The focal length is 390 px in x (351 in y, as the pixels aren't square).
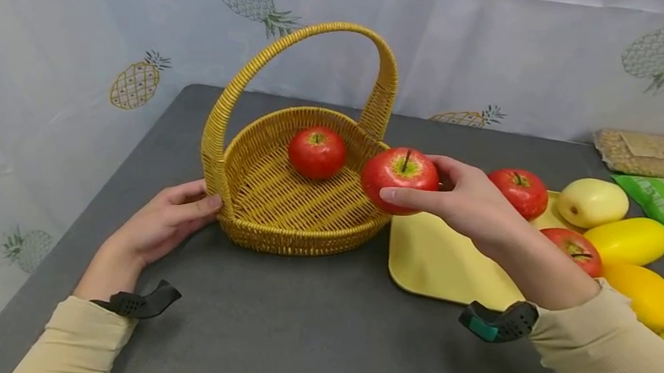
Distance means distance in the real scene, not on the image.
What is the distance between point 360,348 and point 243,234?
0.190 m

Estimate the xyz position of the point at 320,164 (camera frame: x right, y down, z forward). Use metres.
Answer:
(-0.017, -0.034, 0.535)

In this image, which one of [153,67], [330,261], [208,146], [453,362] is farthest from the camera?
[153,67]

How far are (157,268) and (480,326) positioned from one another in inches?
14.09

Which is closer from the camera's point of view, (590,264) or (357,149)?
(590,264)

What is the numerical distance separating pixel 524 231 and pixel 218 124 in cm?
29.0

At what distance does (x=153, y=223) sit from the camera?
40.6cm

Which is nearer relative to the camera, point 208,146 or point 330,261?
point 208,146

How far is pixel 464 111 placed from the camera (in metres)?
0.700

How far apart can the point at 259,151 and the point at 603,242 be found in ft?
1.561

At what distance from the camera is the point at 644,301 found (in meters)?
0.454

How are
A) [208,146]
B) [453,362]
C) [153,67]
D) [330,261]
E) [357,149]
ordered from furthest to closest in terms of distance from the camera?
[153,67] → [357,149] → [330,261] → [453,362] → [208,146]

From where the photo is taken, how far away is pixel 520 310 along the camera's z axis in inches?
14.29

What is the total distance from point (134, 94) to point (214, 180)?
0.435 meters

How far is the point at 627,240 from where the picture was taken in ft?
1.701

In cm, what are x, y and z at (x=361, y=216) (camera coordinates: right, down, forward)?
(4.1, 4.6, 56.4)

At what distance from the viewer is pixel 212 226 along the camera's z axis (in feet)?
1.733

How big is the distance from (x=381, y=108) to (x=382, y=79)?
52mm

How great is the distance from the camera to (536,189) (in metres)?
0.542

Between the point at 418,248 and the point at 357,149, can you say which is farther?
the point at 357,149

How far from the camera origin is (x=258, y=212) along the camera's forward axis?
542 millimetres

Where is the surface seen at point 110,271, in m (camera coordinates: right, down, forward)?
(-0.223, 0.095, 0.390)

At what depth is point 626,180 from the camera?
2.159ft
